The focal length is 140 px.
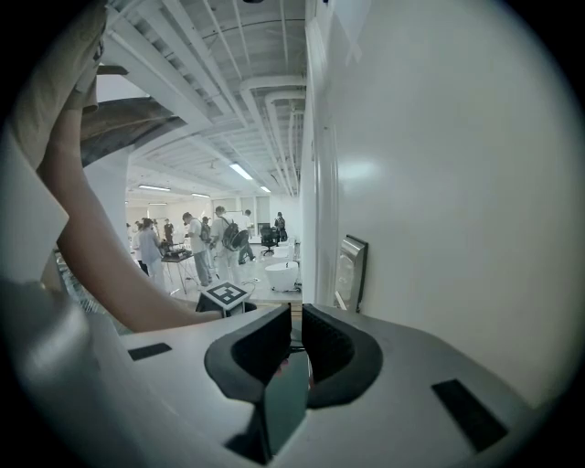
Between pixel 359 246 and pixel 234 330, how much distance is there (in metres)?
0.160

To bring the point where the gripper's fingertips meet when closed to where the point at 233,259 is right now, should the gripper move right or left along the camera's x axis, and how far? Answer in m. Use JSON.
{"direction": "left", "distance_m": 1.167}

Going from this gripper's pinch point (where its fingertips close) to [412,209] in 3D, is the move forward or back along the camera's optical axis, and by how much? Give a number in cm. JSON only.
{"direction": "back", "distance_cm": 2.4}

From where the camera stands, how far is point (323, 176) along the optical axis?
321 millimetres

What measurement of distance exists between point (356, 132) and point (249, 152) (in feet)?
10.021

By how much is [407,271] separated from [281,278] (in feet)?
8.876

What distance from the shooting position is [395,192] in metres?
0.101

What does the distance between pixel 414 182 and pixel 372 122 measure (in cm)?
9.4

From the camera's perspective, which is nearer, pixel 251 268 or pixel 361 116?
pixel 361 116

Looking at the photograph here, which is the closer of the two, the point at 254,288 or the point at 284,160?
the point at 284,160

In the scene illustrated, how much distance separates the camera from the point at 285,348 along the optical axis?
3.50 inches

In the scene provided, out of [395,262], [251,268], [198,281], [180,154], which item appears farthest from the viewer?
[251,268]

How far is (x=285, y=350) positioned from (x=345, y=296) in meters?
0.136

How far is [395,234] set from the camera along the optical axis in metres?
0.105

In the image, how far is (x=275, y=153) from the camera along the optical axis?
211.4cm

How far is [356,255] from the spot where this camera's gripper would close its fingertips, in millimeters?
107

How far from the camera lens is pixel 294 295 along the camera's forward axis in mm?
2555

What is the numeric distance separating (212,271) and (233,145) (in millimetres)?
2899

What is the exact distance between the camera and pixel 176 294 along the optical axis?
2286 mm

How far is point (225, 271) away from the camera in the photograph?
2.451 metres

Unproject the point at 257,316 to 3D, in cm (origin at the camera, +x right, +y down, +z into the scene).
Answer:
(-2.7, 5.6, 8.6)

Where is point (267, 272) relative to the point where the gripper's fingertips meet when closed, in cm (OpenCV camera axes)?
(-56.7, 68.3, 259.3)

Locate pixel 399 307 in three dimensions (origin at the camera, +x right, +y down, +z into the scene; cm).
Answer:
(8.7, 6.0, 9.2)

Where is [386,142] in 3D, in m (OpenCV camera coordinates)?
(0.085, -0.088, 0.101)

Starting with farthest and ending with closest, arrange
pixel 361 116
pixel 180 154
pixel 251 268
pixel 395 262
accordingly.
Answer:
pixel 251 268
pixel 180 154
pixel 361 116
pixel 395 262

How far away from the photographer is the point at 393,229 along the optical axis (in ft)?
0.353
